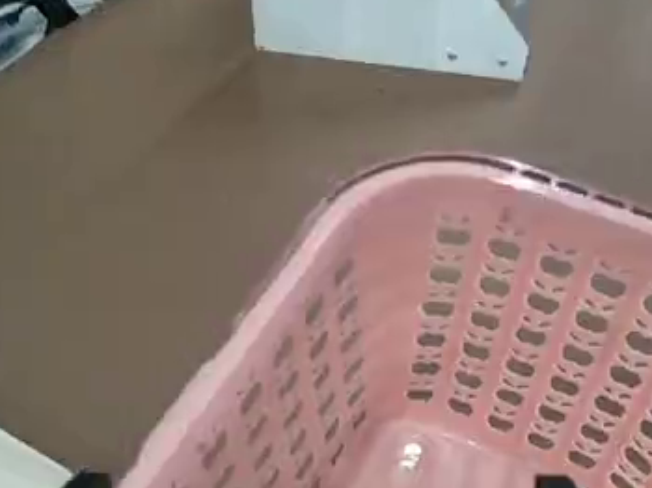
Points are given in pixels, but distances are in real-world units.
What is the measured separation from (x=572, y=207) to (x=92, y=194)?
0.37 meters

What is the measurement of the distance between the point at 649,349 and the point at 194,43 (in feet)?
1.65

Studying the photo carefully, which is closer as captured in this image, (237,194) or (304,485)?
(304,485)

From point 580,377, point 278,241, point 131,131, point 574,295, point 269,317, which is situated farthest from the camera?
point 131,131

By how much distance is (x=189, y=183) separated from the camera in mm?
539

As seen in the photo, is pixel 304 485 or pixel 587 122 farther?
pixel 587 122

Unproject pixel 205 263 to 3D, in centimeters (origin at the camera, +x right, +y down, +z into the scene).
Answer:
(-7.9, 1.3, 48.7)

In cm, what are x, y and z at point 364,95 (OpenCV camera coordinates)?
(3.3, -12.4, 60.9)

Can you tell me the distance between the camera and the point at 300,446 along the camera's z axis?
1.013ft

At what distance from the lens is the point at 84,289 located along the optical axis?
474 millimetres

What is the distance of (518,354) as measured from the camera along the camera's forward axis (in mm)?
333

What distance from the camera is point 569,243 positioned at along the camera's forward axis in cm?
28.1

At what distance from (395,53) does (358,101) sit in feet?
0.21

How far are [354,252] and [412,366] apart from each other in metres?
0.10

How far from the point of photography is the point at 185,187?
0.54 m

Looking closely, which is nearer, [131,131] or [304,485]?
[304,485]

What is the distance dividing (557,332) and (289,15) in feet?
1.36

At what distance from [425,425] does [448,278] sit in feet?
0.38

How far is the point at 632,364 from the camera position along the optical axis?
0.986 feet

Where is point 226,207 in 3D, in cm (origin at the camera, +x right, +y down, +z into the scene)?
(-7.0, -2.6, 52.2)

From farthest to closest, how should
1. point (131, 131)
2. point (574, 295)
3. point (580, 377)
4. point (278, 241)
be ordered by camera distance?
point (131, 131) > point (278, 241) > point (580, 377) > point (574, 295)

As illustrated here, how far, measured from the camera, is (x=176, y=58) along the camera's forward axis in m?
0.65

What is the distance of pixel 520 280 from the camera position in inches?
11.97
